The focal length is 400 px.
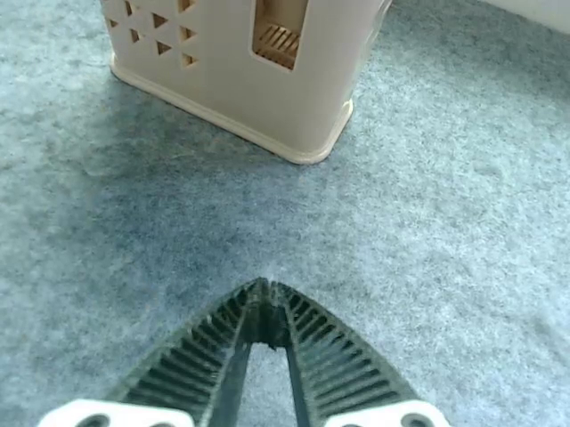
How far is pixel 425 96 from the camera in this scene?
0.286 m

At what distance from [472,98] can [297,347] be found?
26.3 centimetres

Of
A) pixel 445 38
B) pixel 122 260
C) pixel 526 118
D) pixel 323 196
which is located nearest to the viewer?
pixel 122 260

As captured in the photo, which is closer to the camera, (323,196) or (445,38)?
(323,196)

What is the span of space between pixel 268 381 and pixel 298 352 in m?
0.078

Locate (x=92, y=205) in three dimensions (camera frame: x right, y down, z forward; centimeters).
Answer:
(-9.7, -0.4, 19.2)

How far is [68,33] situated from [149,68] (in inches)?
2.73

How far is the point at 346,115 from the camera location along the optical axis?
0.838 ft

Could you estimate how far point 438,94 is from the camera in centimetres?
29.0

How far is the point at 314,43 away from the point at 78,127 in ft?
0.435

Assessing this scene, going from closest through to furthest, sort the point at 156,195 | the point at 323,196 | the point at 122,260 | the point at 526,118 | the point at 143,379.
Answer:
the point at 143,379, the point at 122,260, the point at 156,195, the point at 323,196, the point at 526,118

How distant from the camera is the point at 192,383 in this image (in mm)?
85

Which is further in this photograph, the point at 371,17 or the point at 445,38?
the point at 445,38

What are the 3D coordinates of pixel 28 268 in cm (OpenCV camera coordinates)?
(-11.4, 2.3, 17.2)

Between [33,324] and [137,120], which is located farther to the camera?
[137,120]

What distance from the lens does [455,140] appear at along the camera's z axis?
10.53 inches

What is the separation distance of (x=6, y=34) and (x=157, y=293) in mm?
193

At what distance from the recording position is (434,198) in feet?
0.776

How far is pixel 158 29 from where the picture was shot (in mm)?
204

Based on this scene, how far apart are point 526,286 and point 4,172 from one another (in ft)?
0.890

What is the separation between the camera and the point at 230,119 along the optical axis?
0.234 meters

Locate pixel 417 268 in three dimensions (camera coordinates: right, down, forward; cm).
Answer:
(6.3, 2.8, 20.9)

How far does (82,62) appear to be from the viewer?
9.45 inches
